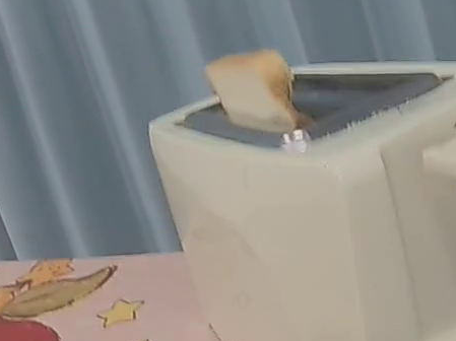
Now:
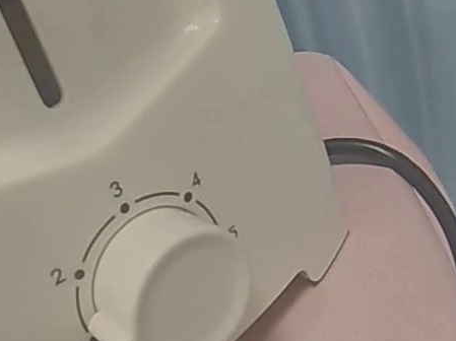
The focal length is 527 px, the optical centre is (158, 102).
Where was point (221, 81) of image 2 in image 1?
out of view
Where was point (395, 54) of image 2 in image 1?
out of view
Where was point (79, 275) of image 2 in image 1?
out of view
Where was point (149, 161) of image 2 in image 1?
out of view
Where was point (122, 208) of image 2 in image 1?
out of view
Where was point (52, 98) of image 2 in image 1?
out of view
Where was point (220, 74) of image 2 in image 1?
out of view
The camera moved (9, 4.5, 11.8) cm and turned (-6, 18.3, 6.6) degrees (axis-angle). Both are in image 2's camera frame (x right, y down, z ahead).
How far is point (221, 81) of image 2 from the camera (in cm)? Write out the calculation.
In image 1: out of view, so can't triangulate
Depth ~ 10.8 cm
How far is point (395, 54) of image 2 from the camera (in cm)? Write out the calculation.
In image 1: out of view, so can't triangulate
Depth ~ 81.6 cm
